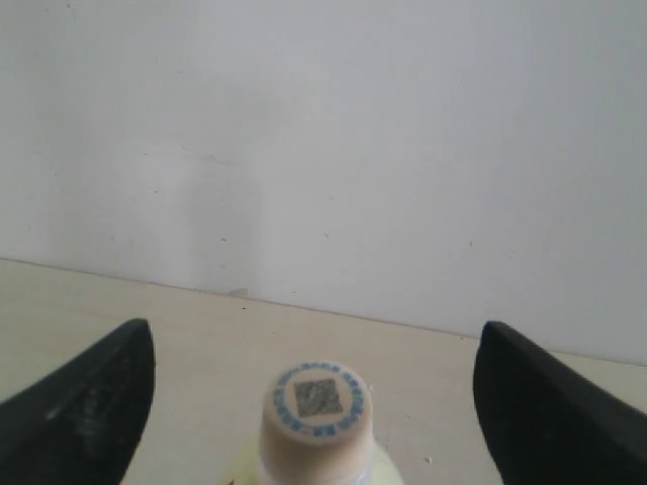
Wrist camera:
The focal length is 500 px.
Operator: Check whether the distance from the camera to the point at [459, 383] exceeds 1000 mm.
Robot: Nope
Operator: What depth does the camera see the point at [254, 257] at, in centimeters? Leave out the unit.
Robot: 48.0
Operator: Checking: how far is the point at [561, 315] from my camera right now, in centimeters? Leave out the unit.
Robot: 43.8
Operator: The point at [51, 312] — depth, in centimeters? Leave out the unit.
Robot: 47.3
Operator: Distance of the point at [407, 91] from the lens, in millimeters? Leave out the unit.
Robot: 369
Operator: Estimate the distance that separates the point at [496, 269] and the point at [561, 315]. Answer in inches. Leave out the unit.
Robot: 2.9
